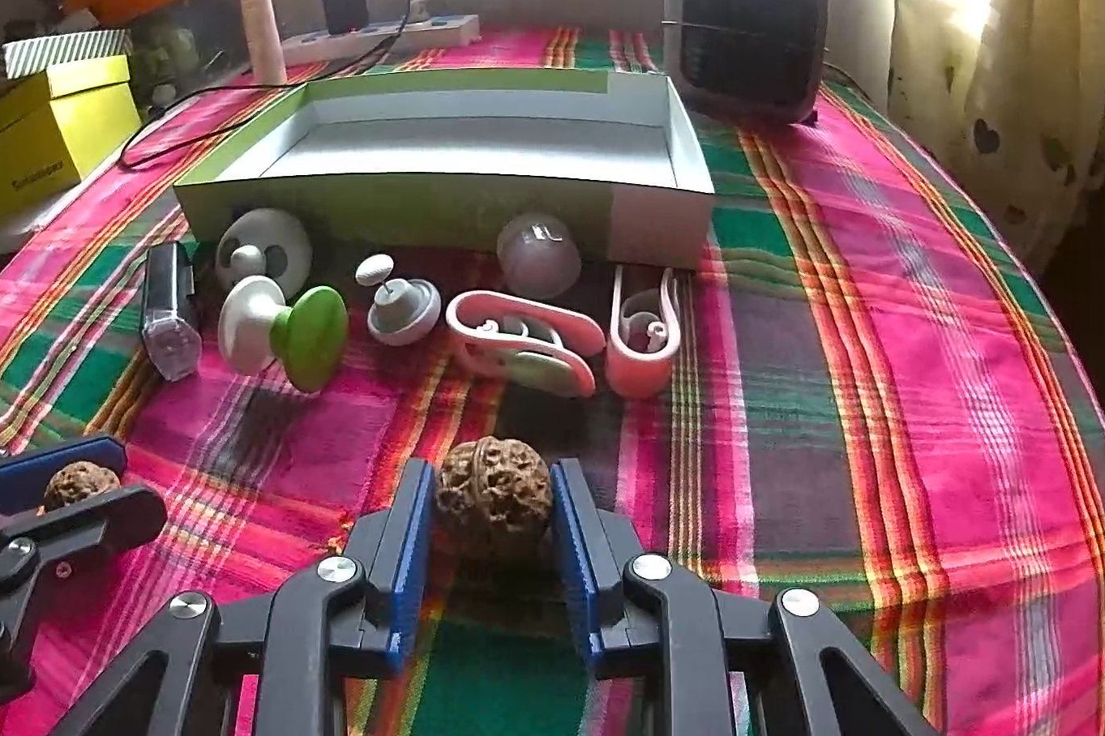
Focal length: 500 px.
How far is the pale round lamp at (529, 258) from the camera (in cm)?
17.1
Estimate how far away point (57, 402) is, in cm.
16.1
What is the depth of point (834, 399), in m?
0.137
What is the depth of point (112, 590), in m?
0.107
